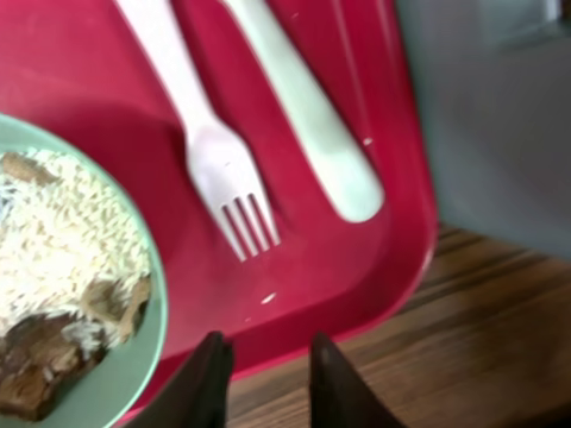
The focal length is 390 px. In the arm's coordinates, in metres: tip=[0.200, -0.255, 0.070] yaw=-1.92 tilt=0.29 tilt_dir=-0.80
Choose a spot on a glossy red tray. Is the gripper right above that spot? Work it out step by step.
Glossy red tray: pixel (38, 60)
Going straight down, the gripper lands at: (245, 257)
Error right in the picture ≈ -0.078 m
Error up in the picture ≈ 0.080 m
Picture right, in the arm's axes = (cos(yaw), sin(yaw)) = (cos(-1.92), sin(-1.92)) = (-0.342, -0.940)
Picture up, in the arm's axes = (-sin(yaw), cos(yaw)) = (0.940, -0.342)
Move = error right * picture right + error up * picture up = -0.078 * (-0.342, -0.940) + 0.080 * (0.940, -0.342) = (0.102, 0.046) m
Target = tip + move = (0.200, -0.255) + (0.102, 0.046) = (0.302, -0.209) m
Length of the move = sqrt(0.102^2 + 0.046^2) = 0.112 m
Lined up (within 0.02 m)? 0.112 >= 0.02, so no
